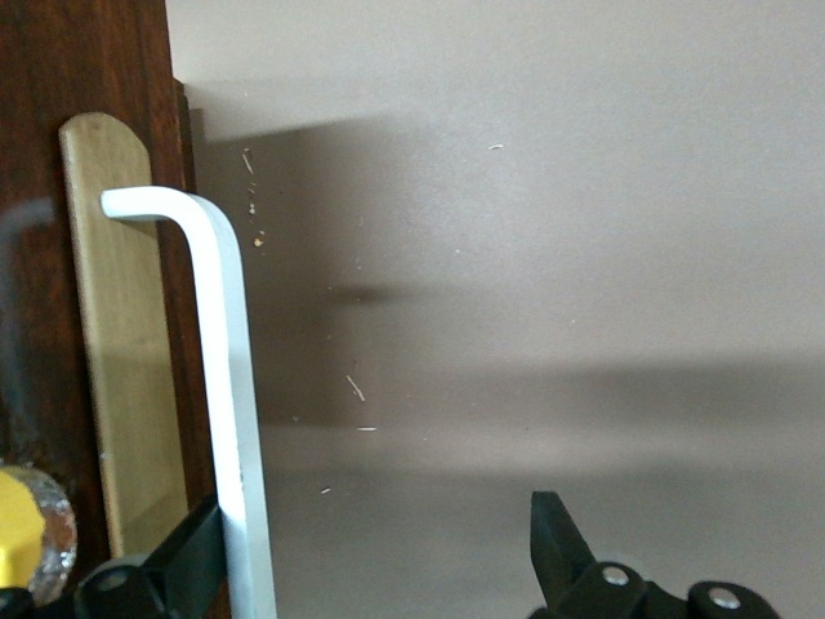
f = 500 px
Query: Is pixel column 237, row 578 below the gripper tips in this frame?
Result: yes
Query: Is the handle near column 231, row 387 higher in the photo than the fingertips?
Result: yes
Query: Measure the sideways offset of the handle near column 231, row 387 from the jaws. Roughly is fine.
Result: left by 4 centimeters
